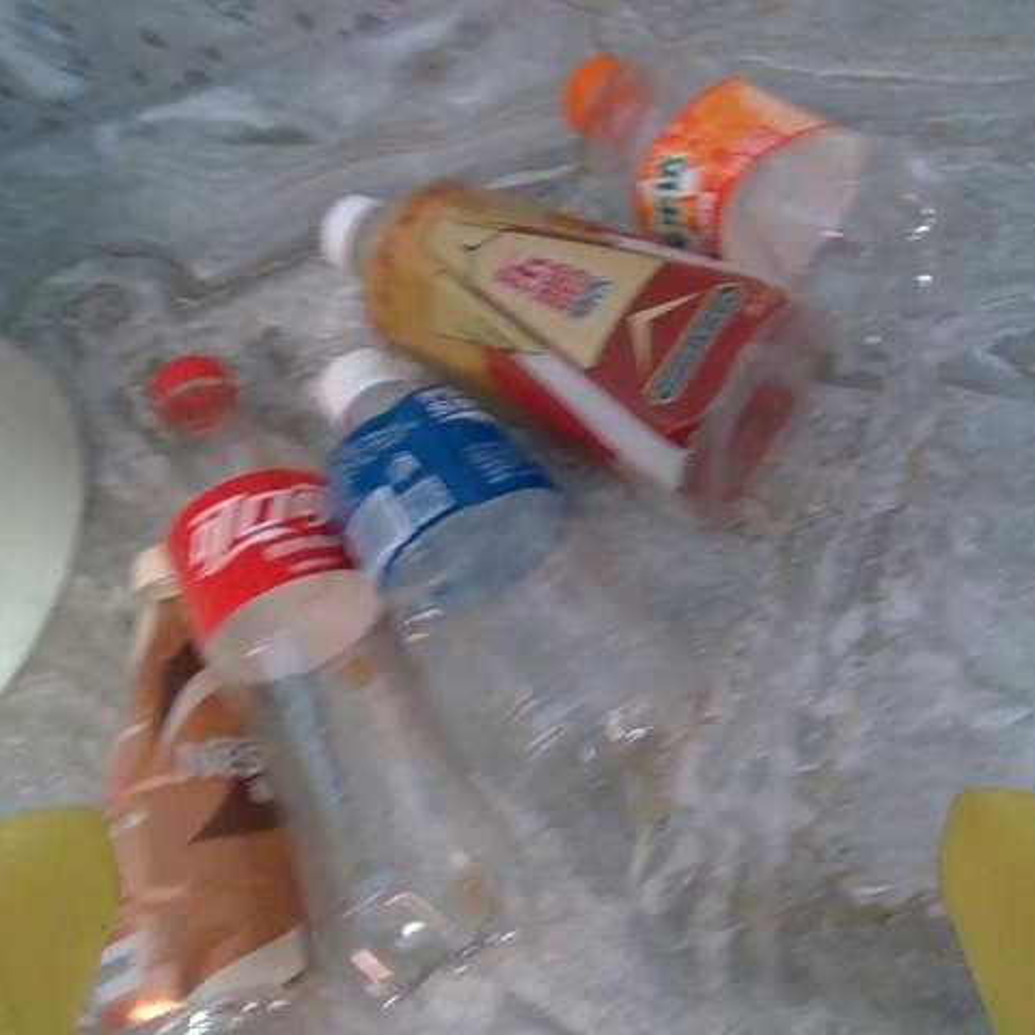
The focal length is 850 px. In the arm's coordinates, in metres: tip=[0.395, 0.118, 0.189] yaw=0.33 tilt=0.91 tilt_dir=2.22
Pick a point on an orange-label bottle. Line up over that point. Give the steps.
Orange-label bottle: pixel (742, 173)
Going straight down, the gripper lands at: (748, 861)
Error right in the image ≈ 0.031 m
Error up in the image ≈ 0.185 m
Image right, in the arm's axes = (cos(yaw), sin(yaw)) = (cos(0.33), sin(0.33)) = (0.946, 0.324)
Image up, in the arm's axes = (-sin(yaw), cos(yaw)) = (-0.324, 0.946)
Move = error right · image right + error up · image up = 0.031 · (0.946, 0.324) + 0.185 · (-0.324, 0.946) = (-0.031, 0.185) m
Target = tip + move = (0.395, 0.118) + (-0.031, 0.185) = (0.364, 0.303) m
Length of the move = √((-0.031)² + 0.185²) = 0.188 m
Already lined up (within 0.02 m)? 0.188 ≥ 0.02, so no
